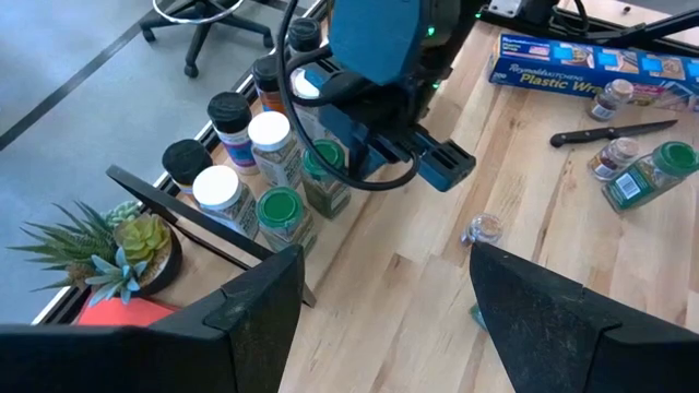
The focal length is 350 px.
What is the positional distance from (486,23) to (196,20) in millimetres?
1421

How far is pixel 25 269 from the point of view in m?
1.27

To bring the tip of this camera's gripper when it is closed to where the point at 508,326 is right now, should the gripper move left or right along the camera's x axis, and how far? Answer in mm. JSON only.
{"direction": "right", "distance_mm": 28}

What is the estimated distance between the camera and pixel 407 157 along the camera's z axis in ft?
0.99

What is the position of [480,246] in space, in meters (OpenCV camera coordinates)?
(0.037, 0.014, 0.103)

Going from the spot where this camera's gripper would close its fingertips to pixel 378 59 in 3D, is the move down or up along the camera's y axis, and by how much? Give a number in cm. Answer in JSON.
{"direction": "up", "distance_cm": 10.1}

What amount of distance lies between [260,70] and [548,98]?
473 millimetres

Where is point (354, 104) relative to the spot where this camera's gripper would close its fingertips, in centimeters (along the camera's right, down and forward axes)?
(-0.8, -9.0, 15.6)

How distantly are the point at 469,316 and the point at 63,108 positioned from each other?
6.409 feet

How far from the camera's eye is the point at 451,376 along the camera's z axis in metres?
0.40

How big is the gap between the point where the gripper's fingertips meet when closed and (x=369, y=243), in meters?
0.37

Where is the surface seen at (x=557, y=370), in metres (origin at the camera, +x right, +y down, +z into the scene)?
(0.040, 0.033, 0.068)

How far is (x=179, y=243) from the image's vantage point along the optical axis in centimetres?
44.2

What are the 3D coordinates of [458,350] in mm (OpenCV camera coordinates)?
(125, 179, 415)

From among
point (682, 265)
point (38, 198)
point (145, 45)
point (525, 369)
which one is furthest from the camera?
point (145, 45)

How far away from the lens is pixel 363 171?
351mm

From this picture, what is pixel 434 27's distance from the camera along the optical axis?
206mm

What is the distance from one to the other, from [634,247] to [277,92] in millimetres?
511

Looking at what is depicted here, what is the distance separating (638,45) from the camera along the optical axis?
61.4 centimetres

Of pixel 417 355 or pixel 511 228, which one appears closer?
pixel 417 355

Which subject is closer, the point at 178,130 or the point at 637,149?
the point at 637,149

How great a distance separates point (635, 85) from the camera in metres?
0.55

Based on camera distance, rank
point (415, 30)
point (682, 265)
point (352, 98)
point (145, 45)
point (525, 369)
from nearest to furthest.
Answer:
point (525, 369) → point (415, 30) → point (352, 98) → point (682, 265) → point (145, 45)

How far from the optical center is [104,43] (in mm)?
1790

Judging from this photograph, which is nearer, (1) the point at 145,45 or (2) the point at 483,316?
(2) the point at 483,316

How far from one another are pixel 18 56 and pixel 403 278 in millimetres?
2314

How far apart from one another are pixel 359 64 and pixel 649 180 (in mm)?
432
